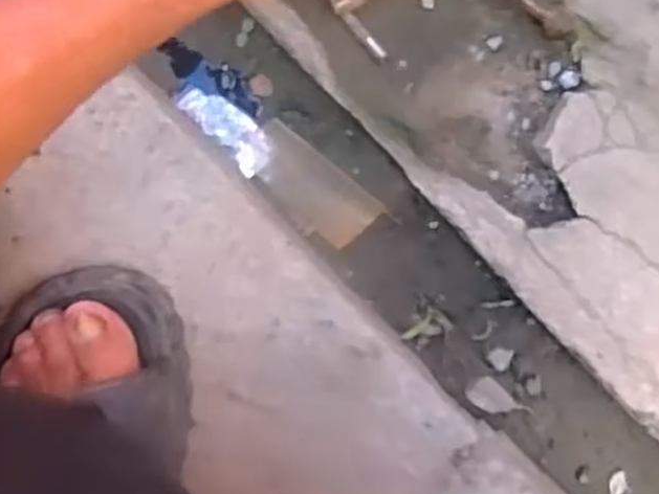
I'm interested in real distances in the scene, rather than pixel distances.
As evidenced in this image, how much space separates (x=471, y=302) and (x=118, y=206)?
0.794ft

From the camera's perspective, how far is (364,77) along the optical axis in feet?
1.681

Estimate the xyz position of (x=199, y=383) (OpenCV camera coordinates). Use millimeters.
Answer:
(-80, 84, 544)

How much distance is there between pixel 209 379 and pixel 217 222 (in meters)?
0.100

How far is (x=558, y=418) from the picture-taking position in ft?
2.003

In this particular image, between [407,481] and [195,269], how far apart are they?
0.196m

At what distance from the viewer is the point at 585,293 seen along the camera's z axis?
1.746 feet

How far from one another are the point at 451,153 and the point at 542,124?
0.203 feet

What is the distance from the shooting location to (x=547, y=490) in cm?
58.3

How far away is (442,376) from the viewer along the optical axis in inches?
23.19

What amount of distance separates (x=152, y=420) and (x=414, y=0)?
0.978 feet

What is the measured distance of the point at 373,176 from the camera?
55.1cm

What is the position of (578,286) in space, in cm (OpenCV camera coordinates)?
(16.2, 2.4, 53.1)

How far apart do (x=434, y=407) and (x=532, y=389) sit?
0.088 m

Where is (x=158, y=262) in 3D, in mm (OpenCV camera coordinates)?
(-104, 7, 524)

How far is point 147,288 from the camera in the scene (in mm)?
512

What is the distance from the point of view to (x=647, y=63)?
0.506 meters

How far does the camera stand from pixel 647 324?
1.779ft
